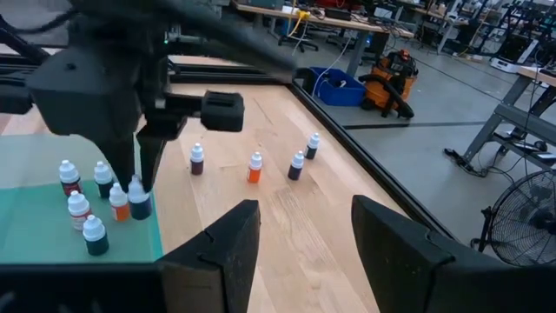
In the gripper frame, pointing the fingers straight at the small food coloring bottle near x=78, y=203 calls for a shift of 21 centimetres to the left and 9 centimetres down.
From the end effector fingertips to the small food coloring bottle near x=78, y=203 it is 28 centimetres.
